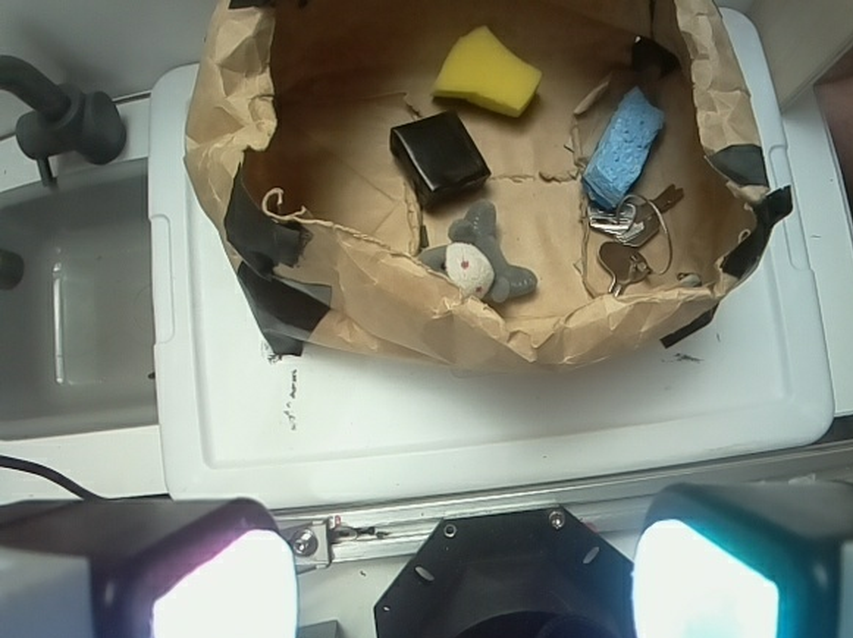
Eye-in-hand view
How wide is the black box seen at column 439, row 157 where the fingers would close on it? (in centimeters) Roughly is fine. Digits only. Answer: 4
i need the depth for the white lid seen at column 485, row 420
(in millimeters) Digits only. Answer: 287
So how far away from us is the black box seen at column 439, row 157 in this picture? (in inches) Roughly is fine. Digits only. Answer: 11
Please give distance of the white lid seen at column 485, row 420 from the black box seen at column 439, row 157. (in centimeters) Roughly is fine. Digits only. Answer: 15
